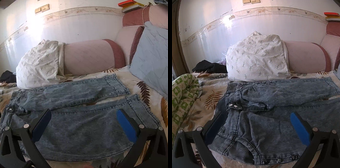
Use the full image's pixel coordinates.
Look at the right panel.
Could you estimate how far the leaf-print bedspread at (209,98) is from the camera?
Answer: 35.4 cm.
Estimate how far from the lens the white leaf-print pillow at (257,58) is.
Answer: 44.7 cm.
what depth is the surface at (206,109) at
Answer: 27.9 cm.
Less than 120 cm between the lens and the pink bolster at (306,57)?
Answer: Yes.
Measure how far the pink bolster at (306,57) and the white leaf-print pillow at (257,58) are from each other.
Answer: 40.4 cm.
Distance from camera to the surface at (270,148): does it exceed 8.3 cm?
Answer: Yes.
